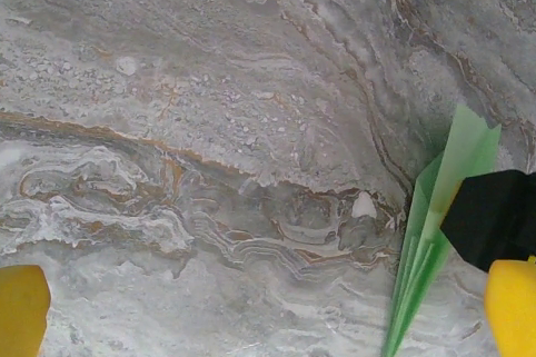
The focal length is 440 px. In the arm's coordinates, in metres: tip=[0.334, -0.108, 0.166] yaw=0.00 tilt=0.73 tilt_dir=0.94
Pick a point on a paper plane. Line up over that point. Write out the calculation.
Paper plane: pixel (430, 234)
Where the gripper would land: (128, 222)
Error right in the image ≈ 0.206 m
Error up in the image ≈ -0.017 m
Image right, in the arm's axes = (cos(yaw), sin(yaw)) = (cos(0.00), sin(0.00)) = (1.000, 0.000)
Image up, in the arm's axes = (-sin(yaw), cos(yaw)) = (0.000, 1.000)
Move = error right × image right + error up × image up = 0.206 × (1.000, 0.000) + (-0.017) × (0.000, 1.000) = (0.206, -0.017) m
New position = tip + move = (0.334, -0.108) + (0.206, -0.017) = (0.540, -0.125) m
Length of the move = √(0.206² + (-0.017)²) = 0.207 m
Lined up before moving (within 0.02 m)? 0.207 ≥ 0.02, so no
